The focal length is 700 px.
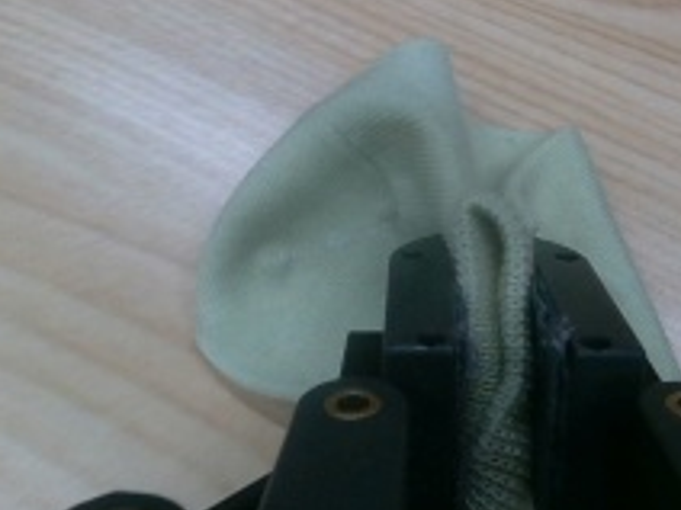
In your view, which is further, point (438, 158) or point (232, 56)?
point (232, 56)

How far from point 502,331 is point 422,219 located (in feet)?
0.066

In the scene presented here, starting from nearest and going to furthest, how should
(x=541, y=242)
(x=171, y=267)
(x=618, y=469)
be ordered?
1. (x=618, y=469)
2. (x=541, y=242)
3. (x=171, y=267)

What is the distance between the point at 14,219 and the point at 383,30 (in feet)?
0.245

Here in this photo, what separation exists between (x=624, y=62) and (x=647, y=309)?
0.061 m

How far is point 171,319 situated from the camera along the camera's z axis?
0.114 metres

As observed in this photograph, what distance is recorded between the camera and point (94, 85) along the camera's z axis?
0.431 feet

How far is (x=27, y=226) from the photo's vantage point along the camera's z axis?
0.121 meters

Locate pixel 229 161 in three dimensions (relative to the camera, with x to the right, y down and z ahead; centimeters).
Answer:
(-1.9, -1.6, 12.6)

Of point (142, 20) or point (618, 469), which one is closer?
point (618, 469)

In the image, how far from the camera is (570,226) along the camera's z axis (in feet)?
0.318

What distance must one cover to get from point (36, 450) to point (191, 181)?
4.9 centimetres

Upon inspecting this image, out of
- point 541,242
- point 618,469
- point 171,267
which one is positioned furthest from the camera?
point 171,267

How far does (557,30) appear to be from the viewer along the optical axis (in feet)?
0.454

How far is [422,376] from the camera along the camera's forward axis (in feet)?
0.238

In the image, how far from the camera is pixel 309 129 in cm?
10.1

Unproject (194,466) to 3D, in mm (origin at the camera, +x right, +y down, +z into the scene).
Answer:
(-21, 32, 106)

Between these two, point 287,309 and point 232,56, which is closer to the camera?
point 287,309

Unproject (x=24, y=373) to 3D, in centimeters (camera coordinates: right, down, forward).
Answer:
(-4.8, 1.8, 11.2)

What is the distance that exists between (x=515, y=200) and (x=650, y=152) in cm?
4.6

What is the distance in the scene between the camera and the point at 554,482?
0.239 feet

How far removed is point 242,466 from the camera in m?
0.106
